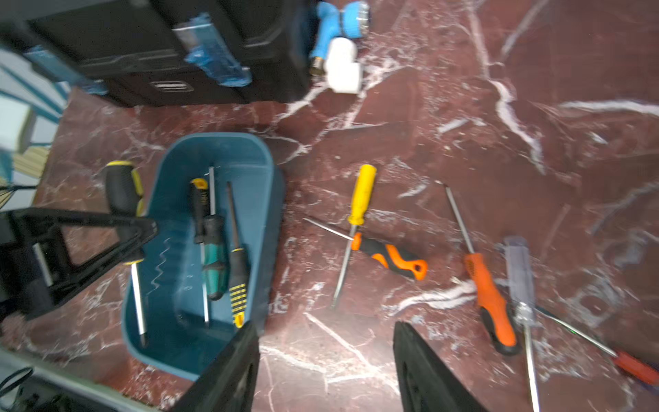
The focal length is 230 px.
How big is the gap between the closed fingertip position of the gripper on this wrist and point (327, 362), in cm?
19.9

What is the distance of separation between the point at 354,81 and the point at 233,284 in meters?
0.274

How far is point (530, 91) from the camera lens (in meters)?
0.259

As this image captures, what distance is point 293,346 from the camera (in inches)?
10.67

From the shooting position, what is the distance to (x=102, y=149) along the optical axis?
435 millimetres

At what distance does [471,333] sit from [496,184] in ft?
0.479

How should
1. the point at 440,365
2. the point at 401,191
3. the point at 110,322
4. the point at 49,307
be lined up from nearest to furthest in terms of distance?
the point at 440,365, the point at 49,307, the point at 401,191, the point at 110,322

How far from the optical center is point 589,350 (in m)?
0.204

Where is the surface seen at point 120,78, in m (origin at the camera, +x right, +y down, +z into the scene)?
(-0.290, -0.164, 0.329)

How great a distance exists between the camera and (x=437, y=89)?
0.287 metres

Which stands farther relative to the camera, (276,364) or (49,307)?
(276,364)

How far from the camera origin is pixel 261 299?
9.92 inches

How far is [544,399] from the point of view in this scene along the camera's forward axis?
0.205 meters

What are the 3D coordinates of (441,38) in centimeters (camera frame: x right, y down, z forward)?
(15.3, -19.8, 30.0)

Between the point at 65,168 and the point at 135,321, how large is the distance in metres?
0.393

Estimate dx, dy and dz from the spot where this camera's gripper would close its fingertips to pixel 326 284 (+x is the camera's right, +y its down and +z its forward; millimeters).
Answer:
(3, 40, 180)

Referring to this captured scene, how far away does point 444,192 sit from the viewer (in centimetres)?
26.2

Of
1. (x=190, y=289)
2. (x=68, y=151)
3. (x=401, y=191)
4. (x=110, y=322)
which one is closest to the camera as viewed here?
(x=401, y=191)

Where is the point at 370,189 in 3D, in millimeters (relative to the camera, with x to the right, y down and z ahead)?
(55, -14, 273)

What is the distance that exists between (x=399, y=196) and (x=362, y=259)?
8.2 centimetres

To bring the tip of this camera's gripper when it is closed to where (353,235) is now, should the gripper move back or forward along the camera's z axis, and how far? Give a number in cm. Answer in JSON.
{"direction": "forward", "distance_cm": 17.6}

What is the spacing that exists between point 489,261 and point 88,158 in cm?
66.6

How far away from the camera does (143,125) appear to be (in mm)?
417

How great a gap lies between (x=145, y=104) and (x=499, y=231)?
22.10 inches

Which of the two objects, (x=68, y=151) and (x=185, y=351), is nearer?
(x=185, y=351)

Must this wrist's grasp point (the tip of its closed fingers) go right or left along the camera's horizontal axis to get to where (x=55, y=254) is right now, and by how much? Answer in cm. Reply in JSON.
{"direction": "left", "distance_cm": 18.8}

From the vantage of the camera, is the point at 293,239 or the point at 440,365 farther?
the point at 293,239
